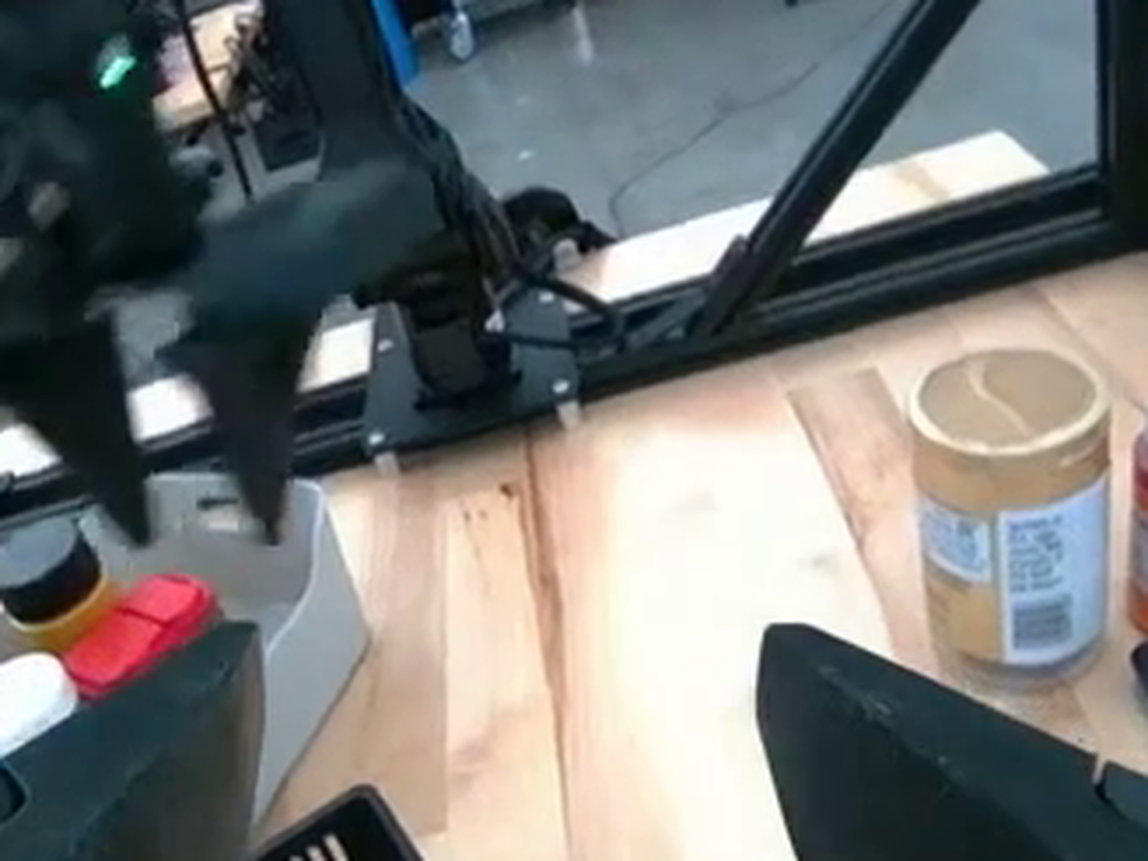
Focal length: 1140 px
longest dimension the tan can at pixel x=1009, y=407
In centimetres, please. 11.8
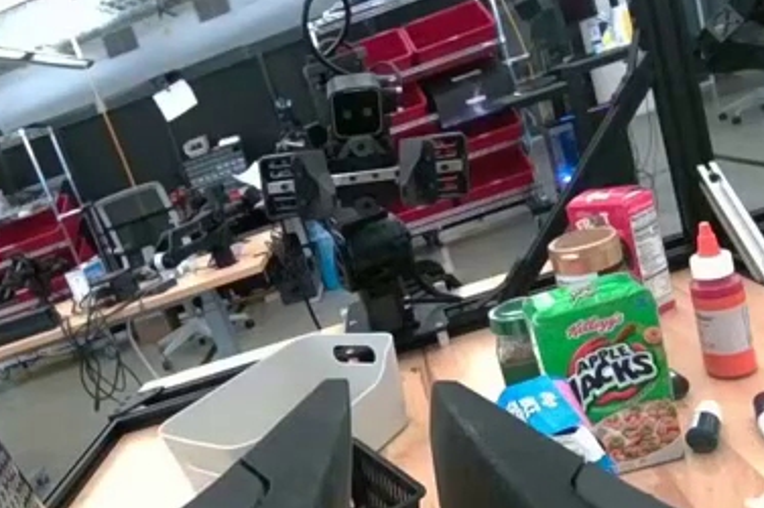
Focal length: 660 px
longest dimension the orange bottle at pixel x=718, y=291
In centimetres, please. 11.9
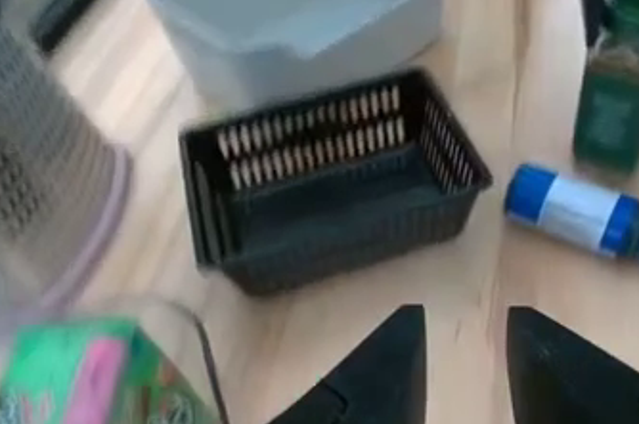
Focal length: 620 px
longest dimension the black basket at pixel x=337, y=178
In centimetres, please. 15.6
